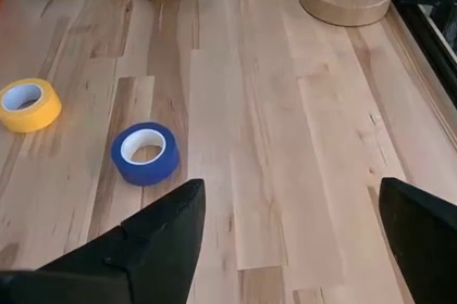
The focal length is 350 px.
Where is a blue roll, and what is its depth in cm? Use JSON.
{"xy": [145, 135], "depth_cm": 36.5}
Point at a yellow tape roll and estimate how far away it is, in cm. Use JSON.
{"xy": [26, 105], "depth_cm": 40.5}
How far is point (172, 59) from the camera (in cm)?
46.6
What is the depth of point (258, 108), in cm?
41.7
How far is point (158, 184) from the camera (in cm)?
35.1
